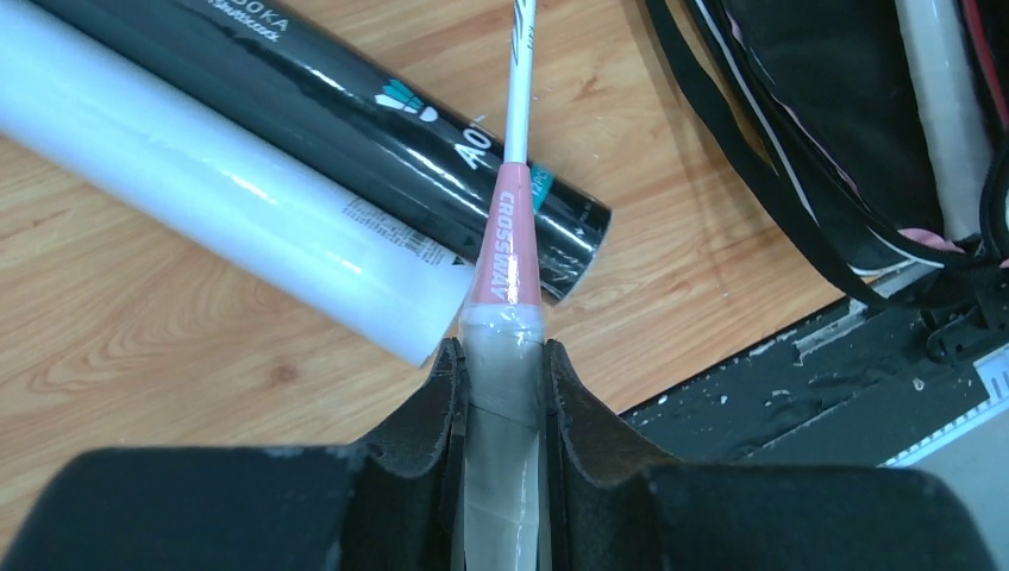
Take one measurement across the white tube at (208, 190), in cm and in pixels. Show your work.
Real size ≈ 5.8 cm
Opposite edges: (183, 233), (244, 131)
Size in the image = √((244 - 183)² + (233 - 131)²) = 119 px
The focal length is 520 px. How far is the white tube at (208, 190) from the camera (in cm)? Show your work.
Distance = focal length · real size / size in the image = 520 · 5.8 / 119 = 25.3 cm
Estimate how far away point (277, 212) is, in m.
0.252
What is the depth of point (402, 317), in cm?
25.6
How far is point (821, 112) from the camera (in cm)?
29.2
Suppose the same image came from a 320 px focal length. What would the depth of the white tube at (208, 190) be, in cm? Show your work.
Distance = focal length · real size / size in the image = 320 · 5.8 / 119 = 15.6 cm
